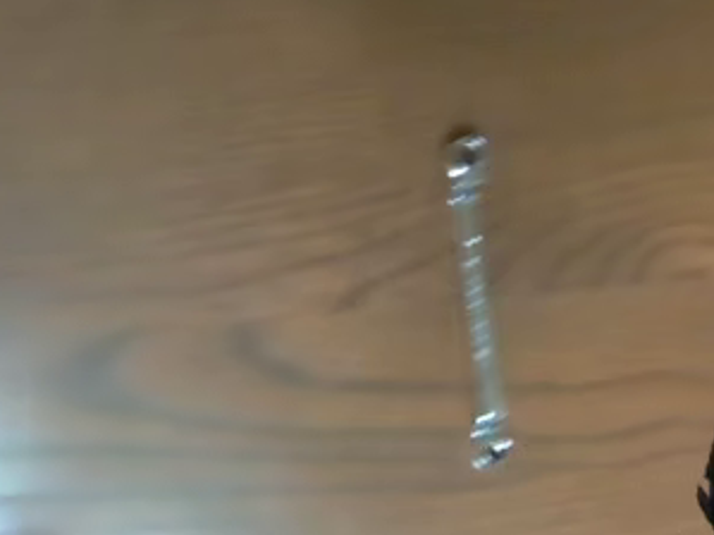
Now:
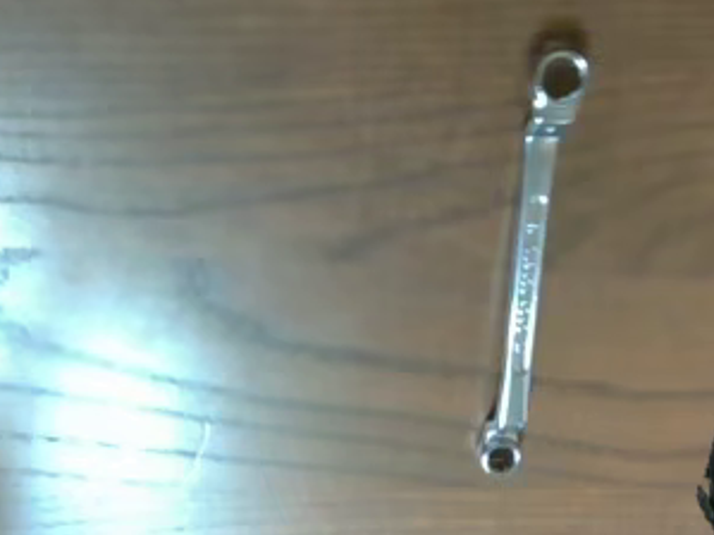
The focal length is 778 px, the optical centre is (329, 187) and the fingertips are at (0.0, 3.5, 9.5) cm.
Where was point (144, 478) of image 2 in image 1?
[224, 517]
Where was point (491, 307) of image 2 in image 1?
[455, 332]
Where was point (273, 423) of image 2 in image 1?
[317, 450]
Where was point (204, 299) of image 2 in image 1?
[255, 354]
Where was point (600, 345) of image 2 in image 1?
[539, 351]
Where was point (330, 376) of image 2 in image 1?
[353, 403]
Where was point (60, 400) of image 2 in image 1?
[159, 454]
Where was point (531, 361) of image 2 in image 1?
[493, 365]
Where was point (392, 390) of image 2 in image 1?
[400, 409]
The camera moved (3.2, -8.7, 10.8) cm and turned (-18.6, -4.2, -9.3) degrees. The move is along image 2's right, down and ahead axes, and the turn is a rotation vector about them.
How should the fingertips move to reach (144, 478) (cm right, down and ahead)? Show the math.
In image 1: (224, 517)
Lens distortion: small
Corrected for the turn = (224, 517) rotated by (18.6, 4.2, 9.3) degrees = (259, 231)
Parallax in y = 231 − 478 = -247 px
Pixels from centre = 231 − 187 = 44 px
Depth = (focal length × move down − pixels from centre × move ahead) / parallax = (778 × (-8.7) − 44 × 10.8) / (-247) = (-6768.6 − 475.2) / (-247) = -7243.8 / (-247) = 29.3 cm
Right of the camera = (x − centre x) × depth / focal length = (144 − 329) × 29.3 / 778 = -7.0 cm
Down from the camera = (y − centre y) × depth / focal length = (478 − 187) × 29.3 / 778 = 11.0 cm
Offset = (right, down, depth) − fingertips = (-7.0, 11.0, 29.3) − (0.0, 3.5, 9.5) = (-7.0, 7.5, 19.8) cm
Between the fingers? no
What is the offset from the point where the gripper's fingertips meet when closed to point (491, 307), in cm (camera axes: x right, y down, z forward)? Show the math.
In image 1: (455, 332)
Lens distortion: small
Corrected for the turn = (455, 332) rotated by (18.6, 4.2, 9.3) degrees = (508, 102)
Parallax in y = 102 − 307 = -205 px
Pixels from centre = 102 − 187 = -85 px
Depth = (focal length × move down − pixels from centre × move ahead) / parallax = (778 × (-8.7) − (-85) × 10.8) / (-205) = (-6768.6 − (-918)) / (-205) = -5850.6 / (-205) = 28.5 cm
Right of the camera = (x − centre x) × depth / focal length = (491 − 329) × 28.5 / 778 = 5.9 cm
Down from the camera = (y − centre y) × depth / focal length = (307 − 187) × 28.5 / 778 = 4.4 cm
Offset = (right, down, depth) − fingertips = (5.9, 4.4, 28.5) − (0.0, 3.5, 9.5) = (5.9, 0.9, 19.0) cm
Between the fingers? no
